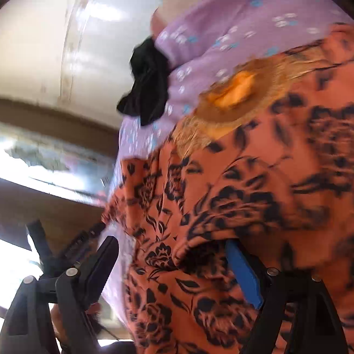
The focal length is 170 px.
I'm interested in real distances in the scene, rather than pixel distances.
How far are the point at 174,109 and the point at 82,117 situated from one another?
95.5 centimetres

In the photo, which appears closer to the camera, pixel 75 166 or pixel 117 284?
pixel 117 284

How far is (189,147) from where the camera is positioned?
0.247 meters

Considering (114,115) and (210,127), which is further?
(114,115)

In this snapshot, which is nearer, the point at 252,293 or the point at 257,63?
the point at 252,293

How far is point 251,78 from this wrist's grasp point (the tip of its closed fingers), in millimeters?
221

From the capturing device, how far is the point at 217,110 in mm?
229

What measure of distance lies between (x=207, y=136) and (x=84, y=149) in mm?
1040

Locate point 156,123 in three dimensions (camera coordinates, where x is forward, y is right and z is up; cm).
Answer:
(48.4, -6.2, 16.2)

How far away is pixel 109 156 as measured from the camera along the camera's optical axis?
1109 mm

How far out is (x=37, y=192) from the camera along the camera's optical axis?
76.6 cm

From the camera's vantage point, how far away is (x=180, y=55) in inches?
16.11

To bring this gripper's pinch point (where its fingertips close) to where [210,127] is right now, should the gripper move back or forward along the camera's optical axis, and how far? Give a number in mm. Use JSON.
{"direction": "forward", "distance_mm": 103}

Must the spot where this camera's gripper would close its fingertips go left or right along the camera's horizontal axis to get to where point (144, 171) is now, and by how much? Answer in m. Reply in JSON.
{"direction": "left", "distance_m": 0.065}

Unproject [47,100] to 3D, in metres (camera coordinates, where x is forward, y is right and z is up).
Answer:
(0.872, -0.951, 0.601)

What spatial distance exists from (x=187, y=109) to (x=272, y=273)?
336 millimetres

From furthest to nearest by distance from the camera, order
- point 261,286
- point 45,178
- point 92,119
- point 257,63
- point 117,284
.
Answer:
point 92,119 > point 45,178 > point 117,284 > point 257,63 > point 261,286

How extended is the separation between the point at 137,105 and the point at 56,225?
0.852 meters

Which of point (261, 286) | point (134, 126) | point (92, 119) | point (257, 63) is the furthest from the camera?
point (92, 119)

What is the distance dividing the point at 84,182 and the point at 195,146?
3.184 ft

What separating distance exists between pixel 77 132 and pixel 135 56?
0.723 metres

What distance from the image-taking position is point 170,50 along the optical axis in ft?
1.356

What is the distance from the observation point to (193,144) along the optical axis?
24.4 centimetres

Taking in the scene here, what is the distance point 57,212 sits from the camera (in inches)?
32.29

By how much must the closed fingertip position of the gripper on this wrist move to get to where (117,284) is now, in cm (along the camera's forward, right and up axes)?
(20.5, -14.2, -21.5)

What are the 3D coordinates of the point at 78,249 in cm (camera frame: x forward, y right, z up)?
(19.3, -14.2, -10.2)

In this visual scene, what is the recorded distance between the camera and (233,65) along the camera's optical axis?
0.245 metres
